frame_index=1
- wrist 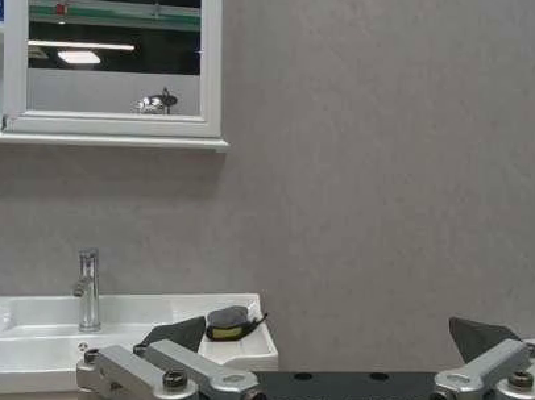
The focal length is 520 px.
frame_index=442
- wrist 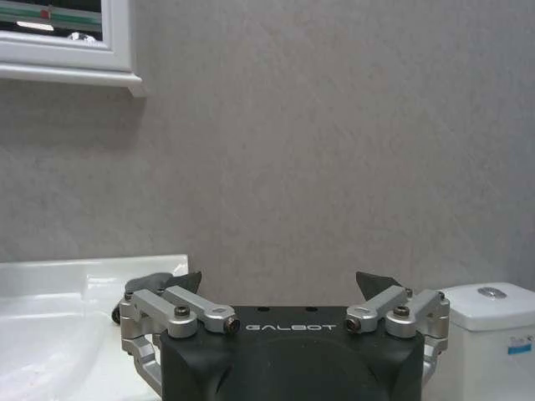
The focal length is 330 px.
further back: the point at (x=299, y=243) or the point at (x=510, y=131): point at (x=510, y=131)
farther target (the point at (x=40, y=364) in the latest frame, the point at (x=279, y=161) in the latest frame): point at (x=279, y=161) in the latest frame
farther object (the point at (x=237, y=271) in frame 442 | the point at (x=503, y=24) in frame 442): point at (x=503, y=24) in frame 442
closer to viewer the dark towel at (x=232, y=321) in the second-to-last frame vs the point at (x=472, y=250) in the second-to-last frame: dark towel at (x=232, y=321) in the second-to-last frame
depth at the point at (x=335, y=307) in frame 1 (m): 1.4
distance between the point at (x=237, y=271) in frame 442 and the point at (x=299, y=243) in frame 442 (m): 0.2
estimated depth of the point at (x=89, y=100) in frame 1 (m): 1.2
